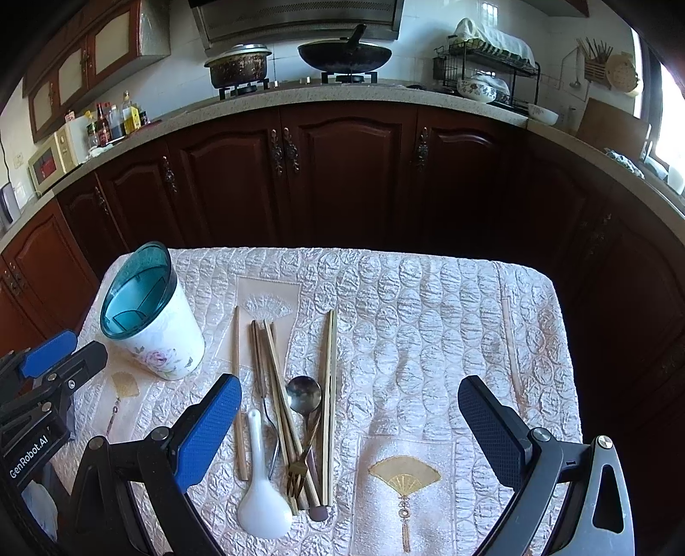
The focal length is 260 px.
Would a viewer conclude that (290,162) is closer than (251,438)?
No

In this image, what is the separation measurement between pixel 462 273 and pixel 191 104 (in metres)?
1.415

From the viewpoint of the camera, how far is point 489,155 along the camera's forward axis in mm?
674

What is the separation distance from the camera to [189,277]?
0.368 metres

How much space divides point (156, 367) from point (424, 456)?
1.033 feet

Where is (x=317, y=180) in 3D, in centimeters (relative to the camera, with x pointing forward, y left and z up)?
(75.5, 8.4, 38.3)

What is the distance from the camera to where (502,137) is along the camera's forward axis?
61.9cm

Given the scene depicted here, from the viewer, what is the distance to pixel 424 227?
886mm

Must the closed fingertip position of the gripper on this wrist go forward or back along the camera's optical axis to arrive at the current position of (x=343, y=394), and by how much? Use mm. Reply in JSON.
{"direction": "forward", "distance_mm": 147}

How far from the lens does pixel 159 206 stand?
29.46 inches

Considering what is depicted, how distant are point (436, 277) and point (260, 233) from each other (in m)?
0.729

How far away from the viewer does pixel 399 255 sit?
14.00 inches

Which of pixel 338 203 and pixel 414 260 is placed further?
pixel 338 203

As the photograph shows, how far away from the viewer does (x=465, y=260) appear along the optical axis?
0.350 meters

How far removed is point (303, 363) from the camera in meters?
0.305

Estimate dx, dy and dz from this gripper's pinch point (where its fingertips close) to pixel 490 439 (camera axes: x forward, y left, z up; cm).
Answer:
(-5.6, -5.0, -1.1)

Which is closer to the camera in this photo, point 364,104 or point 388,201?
point 364,104

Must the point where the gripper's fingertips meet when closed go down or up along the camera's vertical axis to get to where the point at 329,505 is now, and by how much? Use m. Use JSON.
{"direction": "down", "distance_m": 0.151}

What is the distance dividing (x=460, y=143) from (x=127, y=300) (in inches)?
35.55

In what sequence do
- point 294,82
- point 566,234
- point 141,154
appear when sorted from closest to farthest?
point 566,234 < point 141,154 < point 294,82

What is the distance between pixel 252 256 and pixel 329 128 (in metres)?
0.518

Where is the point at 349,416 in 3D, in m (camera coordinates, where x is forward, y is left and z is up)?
(0.259, -0.004, -0.118)

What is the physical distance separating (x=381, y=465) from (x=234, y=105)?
851 millimetres

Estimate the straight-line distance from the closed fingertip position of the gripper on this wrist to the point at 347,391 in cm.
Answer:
16.0

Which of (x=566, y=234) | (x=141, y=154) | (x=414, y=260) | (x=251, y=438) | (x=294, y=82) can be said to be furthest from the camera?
(x=294, y=82)

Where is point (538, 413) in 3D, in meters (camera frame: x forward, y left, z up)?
(0.223, -0.222, -0.125)

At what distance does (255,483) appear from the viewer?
8.12 inches
